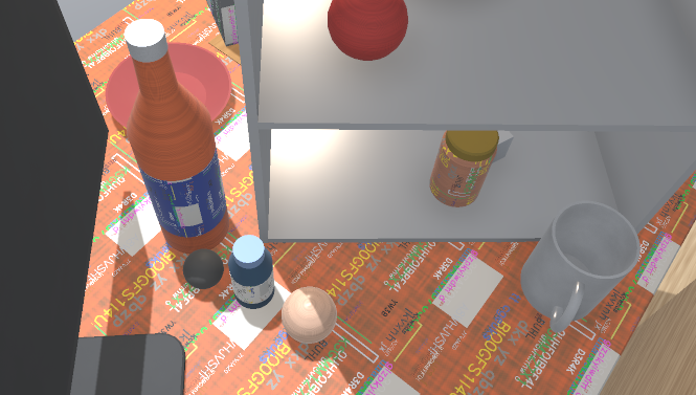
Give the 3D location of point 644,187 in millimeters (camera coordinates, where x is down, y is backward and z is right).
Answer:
(-12, -728, 325)

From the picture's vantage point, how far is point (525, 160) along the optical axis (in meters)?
0.818

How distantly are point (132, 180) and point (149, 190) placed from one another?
0.151 metres

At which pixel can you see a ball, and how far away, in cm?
[203, 268], 68.3 cm

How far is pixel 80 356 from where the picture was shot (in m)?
0.659

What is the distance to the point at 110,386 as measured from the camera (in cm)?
64.6

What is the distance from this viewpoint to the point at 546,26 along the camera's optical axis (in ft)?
2.104

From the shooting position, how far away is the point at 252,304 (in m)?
0.695

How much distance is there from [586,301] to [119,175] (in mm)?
541

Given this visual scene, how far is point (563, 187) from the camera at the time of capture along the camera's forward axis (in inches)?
31.52

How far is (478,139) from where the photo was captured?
27.29 inches

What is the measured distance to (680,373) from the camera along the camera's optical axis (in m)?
0.891

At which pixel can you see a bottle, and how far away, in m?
(174, 146), 0.572 m

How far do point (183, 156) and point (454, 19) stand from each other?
0.953 ft

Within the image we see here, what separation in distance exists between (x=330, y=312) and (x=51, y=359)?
257 mm

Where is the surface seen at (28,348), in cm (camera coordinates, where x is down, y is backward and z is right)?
(10.8, -47.4, -22.9)
